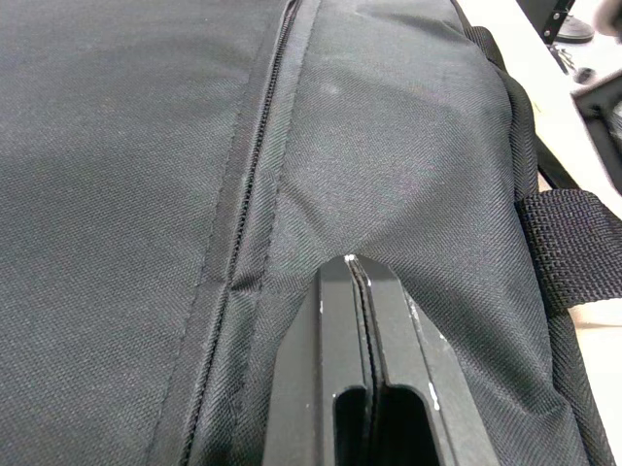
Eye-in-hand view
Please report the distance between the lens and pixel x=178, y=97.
It's 13.0 cm away.

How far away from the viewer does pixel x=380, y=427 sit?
That's 6.2 cm.

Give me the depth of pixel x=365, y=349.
Roughly 6.4 cm from the viewpoint.

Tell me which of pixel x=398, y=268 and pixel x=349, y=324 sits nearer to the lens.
It's pixel x=349, y=324.

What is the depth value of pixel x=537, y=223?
Maybe 11.3 cm.

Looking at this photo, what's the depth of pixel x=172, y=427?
About 7.3 cm.

